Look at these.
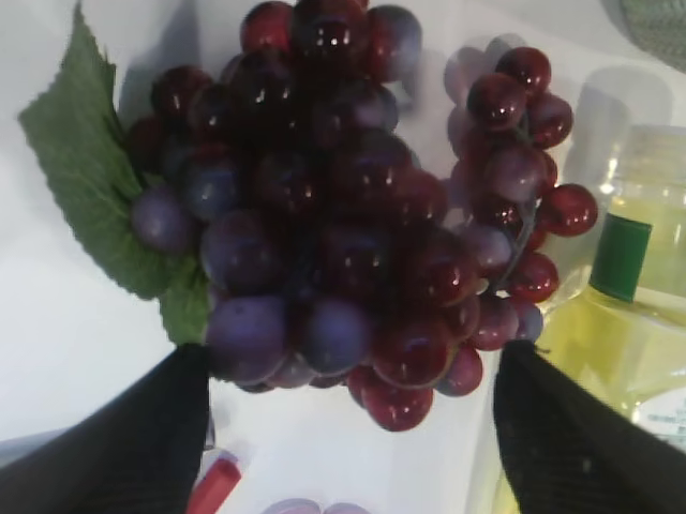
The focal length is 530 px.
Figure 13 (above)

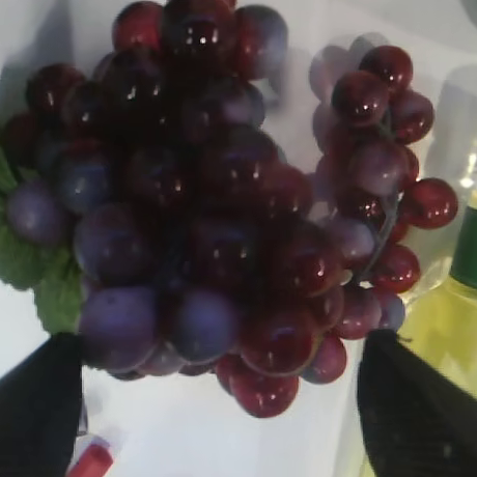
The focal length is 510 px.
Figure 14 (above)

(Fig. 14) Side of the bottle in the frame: right.
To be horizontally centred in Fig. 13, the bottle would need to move left.
